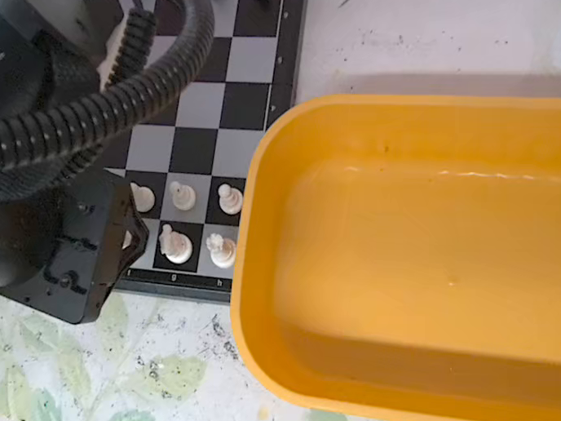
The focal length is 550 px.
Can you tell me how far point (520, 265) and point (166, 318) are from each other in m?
0.230

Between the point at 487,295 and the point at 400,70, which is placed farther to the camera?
the point at 400,70

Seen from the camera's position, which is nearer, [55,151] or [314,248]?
[55,151]

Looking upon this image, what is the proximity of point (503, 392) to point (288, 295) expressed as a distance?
0.140 metres

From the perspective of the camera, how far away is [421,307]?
34.2cm

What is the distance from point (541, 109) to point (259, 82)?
0.179 meters

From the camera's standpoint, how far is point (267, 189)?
1.094 ft

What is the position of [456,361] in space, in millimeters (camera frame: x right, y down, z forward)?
(106, 87, 329)

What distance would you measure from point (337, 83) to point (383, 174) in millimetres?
73

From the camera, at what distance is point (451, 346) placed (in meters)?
0.332

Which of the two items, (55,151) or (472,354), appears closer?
(55,151)

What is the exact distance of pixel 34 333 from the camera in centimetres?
38.3

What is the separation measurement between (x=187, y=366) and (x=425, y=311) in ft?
0.520

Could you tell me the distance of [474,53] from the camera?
390 mm

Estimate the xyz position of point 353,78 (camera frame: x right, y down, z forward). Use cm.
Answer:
(5.0, -8.3, 39.9)

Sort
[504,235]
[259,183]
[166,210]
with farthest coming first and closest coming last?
[166,210], [504,235], [259,183]

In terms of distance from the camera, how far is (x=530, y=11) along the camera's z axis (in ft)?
1.288

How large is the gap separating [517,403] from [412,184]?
0.140m

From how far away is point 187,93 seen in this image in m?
0.398

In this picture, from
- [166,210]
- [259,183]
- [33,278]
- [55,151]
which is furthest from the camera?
[166,210]

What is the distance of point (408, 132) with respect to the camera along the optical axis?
33.9cm

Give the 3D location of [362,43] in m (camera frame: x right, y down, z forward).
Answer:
(0.056, -0.106, 0.406)

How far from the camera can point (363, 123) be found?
1.108ft
